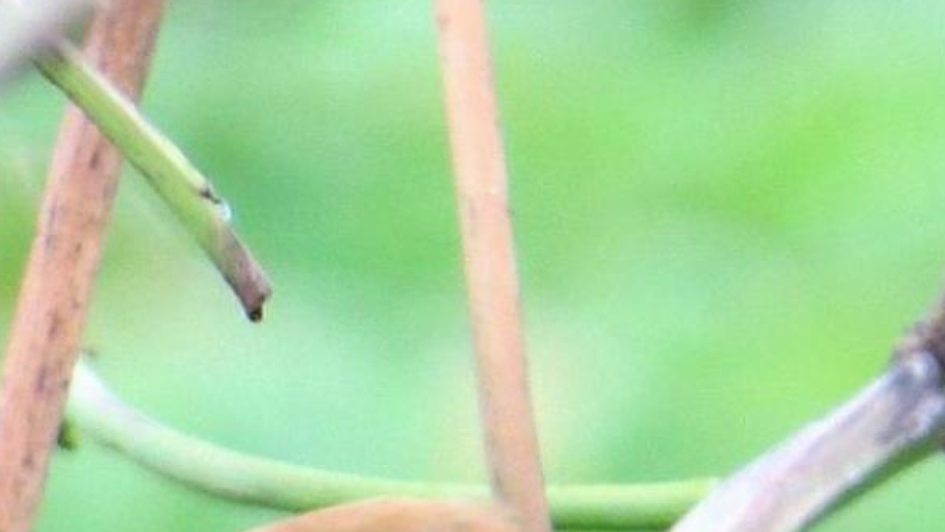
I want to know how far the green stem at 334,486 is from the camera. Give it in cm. ~48.6 cm
